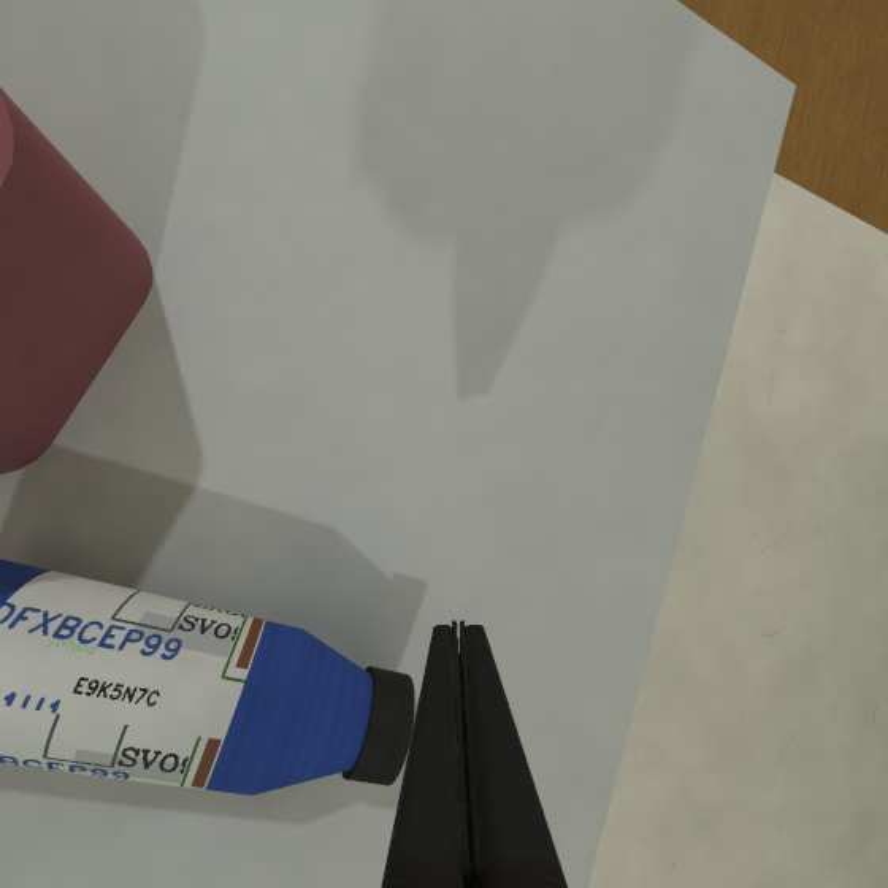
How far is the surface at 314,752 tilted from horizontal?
approximately 19°
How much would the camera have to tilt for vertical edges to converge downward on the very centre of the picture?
approximately 16°
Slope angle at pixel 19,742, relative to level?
approximately 18°
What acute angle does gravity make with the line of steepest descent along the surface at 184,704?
approximately 70°
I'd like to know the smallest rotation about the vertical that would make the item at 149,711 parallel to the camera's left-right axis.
approximately 20°
